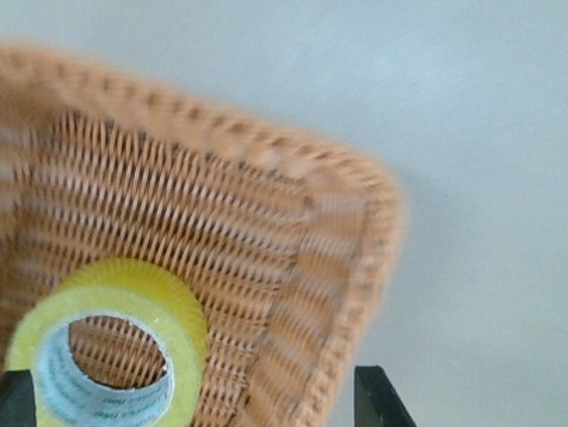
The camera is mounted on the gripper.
Q: Give the pixel coordinates of the tape.
A: (188, 326)
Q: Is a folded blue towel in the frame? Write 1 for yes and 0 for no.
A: 0
Q: What's the 3D distance point (519, 229) to point (460, 52)? Use mm.
A: Just about 112 millimetres.
Q: Report the point-to-point distance between the basket at (328, 261) and point (191, 217). Use mm.
A: Straight line: 86 millimetres.
